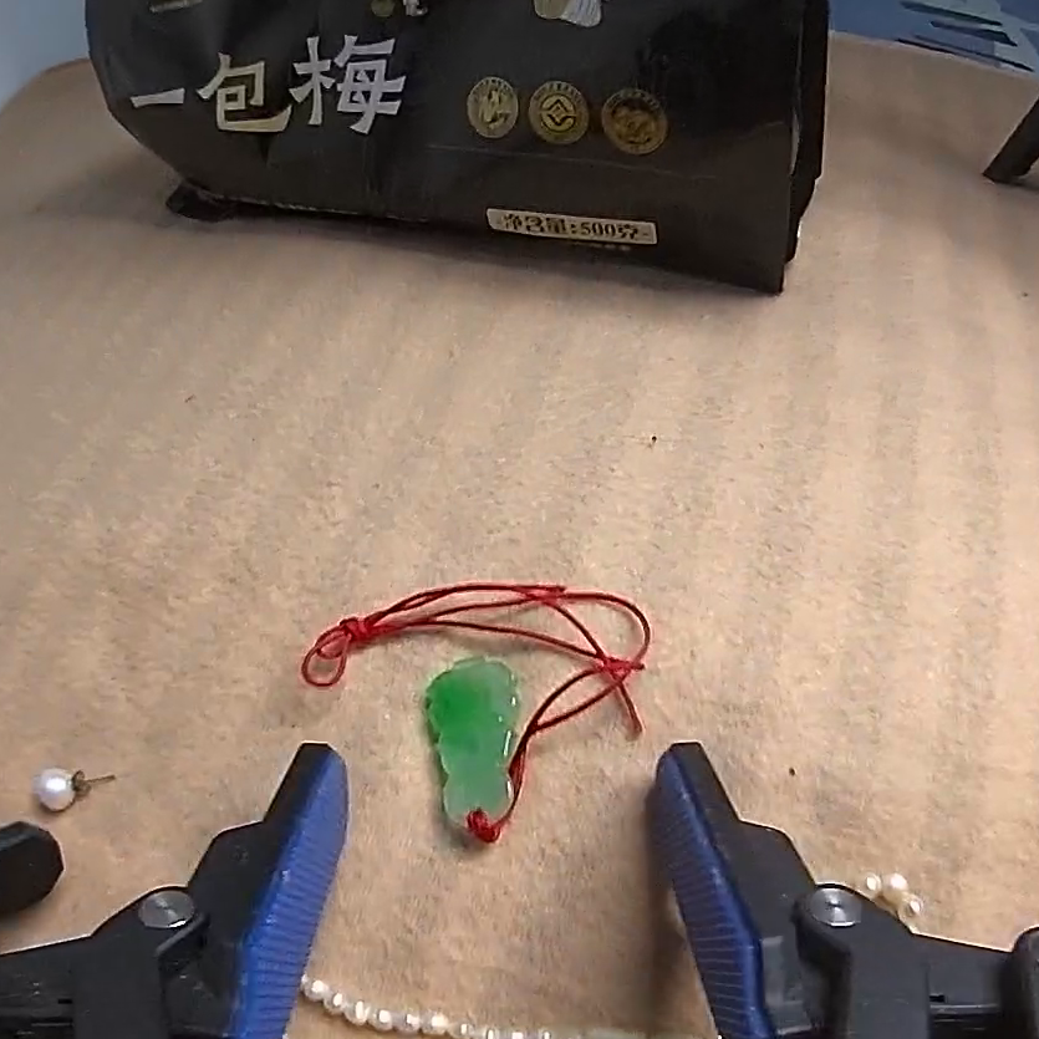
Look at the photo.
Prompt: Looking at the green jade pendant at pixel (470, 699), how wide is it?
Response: 14 millimetres.

